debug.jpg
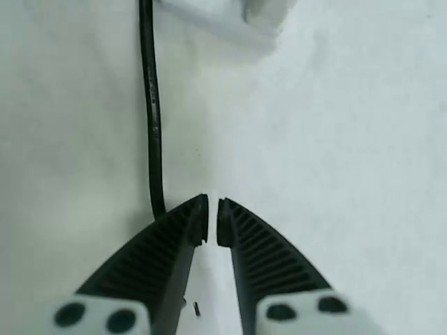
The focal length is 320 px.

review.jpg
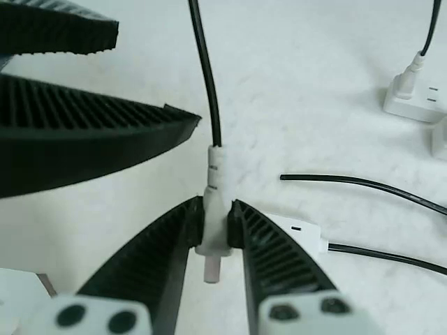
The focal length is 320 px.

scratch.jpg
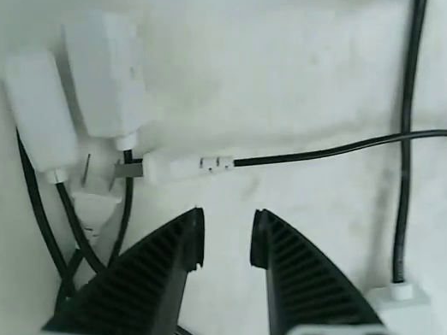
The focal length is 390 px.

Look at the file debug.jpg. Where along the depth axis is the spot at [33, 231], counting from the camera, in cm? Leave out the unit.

14.9

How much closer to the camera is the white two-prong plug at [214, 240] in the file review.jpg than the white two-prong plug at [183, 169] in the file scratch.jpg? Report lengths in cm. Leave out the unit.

5.0

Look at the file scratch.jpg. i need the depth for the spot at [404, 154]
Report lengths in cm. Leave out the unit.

17.6

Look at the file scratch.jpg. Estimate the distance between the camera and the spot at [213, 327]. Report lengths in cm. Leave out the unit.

21.7

